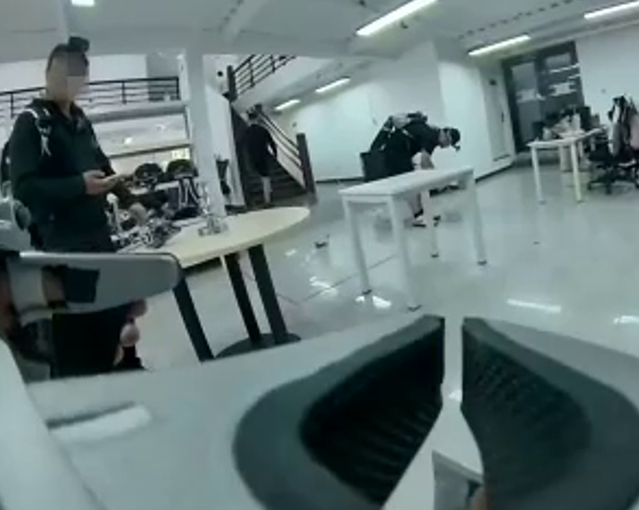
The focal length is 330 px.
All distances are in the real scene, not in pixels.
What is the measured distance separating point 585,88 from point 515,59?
4.210 feet

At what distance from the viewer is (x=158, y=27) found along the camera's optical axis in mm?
3535

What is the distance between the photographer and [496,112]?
14.565ft

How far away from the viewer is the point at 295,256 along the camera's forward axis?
12.373ft

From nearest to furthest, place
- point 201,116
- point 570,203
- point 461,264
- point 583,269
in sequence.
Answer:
point 583,269, point 461,264, point 570,203, point 201,116

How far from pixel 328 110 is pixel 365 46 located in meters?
1.26

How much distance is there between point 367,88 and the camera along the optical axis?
487.2 cm

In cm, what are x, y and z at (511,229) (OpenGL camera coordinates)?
(178.0, 16.2, -278.3)

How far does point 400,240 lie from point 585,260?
51.81 inches

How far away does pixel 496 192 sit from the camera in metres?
4.40

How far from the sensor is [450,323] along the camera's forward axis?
1772mm

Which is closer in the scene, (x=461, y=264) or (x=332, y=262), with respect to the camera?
(x=461, y=264)

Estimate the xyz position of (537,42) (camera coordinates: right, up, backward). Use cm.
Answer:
(324.9, 326.9, -359.9)

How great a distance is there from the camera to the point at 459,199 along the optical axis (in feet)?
14.69

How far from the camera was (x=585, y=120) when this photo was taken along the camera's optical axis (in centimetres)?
314.5

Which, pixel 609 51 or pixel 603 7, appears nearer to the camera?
pixel 603 7

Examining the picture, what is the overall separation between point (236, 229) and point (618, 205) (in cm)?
340.7

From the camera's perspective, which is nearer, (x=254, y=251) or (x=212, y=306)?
(x=254, y=251)

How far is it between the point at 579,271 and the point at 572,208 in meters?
1.61

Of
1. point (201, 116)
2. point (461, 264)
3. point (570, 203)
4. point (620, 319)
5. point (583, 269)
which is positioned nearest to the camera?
point (620, 319)

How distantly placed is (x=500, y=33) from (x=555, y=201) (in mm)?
2992

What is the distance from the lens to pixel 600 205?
2580 mm

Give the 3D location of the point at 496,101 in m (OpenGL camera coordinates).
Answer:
(2.766, 2.441, -4.378)
